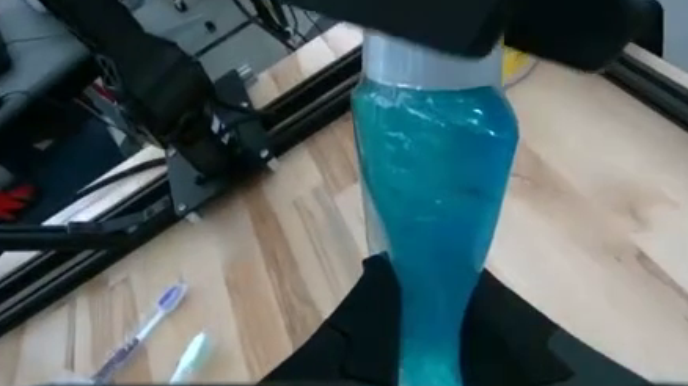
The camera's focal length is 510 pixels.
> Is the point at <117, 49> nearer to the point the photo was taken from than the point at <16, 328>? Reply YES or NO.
YES
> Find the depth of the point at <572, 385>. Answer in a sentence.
From the viewpoint of this photo, the point at <572, 385> is 57 mm away.
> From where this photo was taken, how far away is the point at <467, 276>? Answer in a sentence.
Relative to the camera, the point at <467, 276> sits at a depth of 93 mm.
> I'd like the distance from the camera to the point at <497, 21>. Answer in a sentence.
From where the picture was taken, the point at <497, 21> is about 58 mm away.
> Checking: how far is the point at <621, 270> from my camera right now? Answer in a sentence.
The point at <621, 270> has a depth from the camera of 341 mm.
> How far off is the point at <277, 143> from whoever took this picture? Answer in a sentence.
Seen from the camera, the point at <277, 143> lies at a depth of 580 mm.
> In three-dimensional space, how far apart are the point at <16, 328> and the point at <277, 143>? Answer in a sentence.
The point at <16, 328> and the point at <277, 143> are 369 mm apart.
